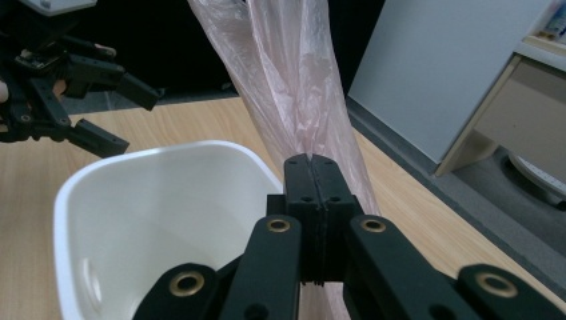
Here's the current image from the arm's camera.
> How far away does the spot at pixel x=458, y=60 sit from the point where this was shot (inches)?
The depth is 52.4 inches.
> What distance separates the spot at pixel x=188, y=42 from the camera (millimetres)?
Looks like 1171 millimetres.
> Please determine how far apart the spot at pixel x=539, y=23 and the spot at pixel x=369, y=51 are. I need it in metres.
The distance is about 0.764 metres.
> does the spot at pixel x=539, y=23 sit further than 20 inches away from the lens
Yes
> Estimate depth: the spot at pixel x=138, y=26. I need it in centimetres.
I'd estimate 103.6 centimetres.
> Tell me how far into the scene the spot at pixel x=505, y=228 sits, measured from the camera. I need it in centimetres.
Around 133.3 centimetres.
